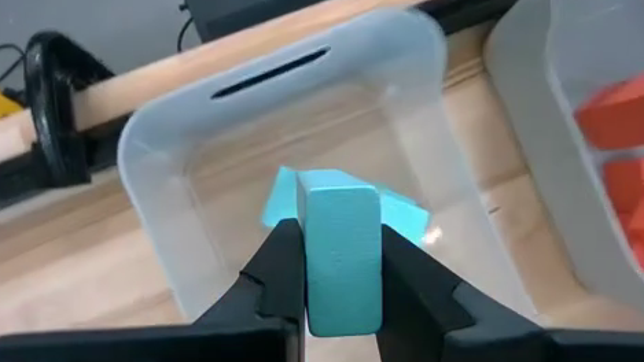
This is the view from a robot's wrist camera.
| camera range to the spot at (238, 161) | 9.8 in |
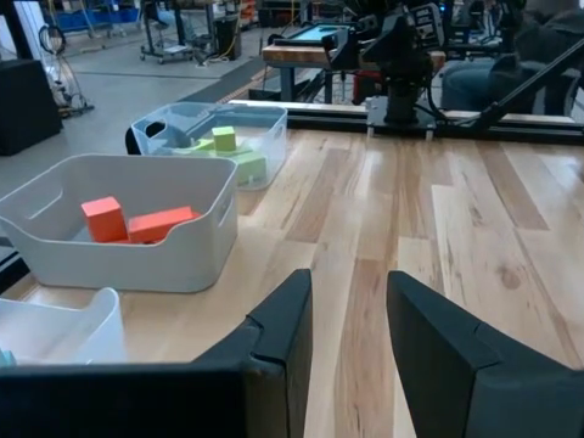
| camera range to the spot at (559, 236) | 16.5 in |
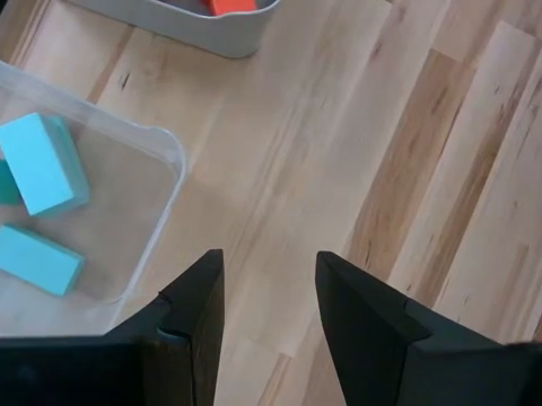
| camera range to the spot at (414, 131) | 11.9 in |
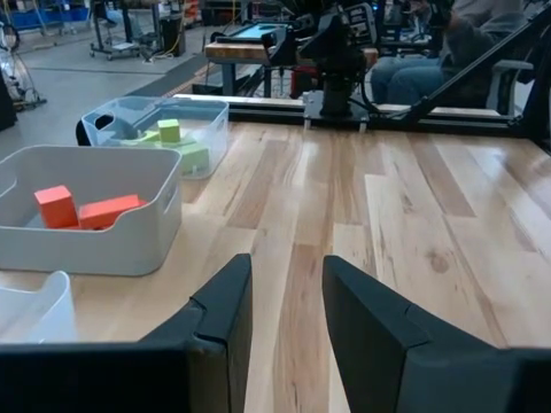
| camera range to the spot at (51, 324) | 8.4 in |
